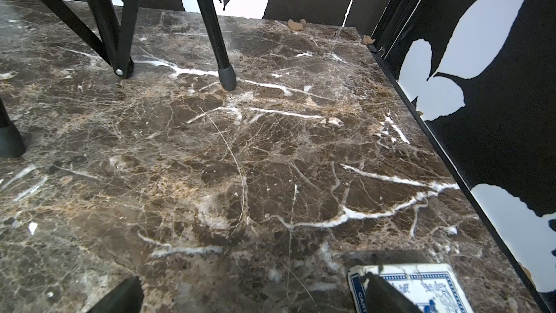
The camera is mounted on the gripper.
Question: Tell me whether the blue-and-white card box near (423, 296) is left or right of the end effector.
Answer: right

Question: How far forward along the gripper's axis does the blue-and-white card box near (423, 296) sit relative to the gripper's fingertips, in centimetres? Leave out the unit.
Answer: 2.9

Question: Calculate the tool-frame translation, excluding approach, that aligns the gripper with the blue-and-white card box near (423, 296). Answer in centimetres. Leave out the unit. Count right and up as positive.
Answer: 11.0, -4.8

